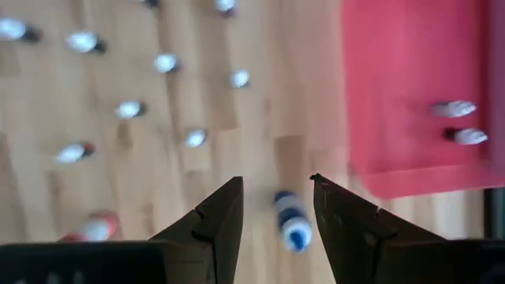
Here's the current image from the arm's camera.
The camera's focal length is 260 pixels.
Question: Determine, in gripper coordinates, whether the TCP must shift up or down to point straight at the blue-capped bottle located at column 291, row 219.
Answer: Down.

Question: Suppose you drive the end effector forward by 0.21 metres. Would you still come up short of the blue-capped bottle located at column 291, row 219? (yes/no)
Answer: No.

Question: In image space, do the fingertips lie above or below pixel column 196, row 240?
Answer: Above.

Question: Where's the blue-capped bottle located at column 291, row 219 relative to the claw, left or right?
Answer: Right.

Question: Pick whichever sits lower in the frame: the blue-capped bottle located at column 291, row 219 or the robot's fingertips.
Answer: The blue-capped bottle located at column 291, row 219.

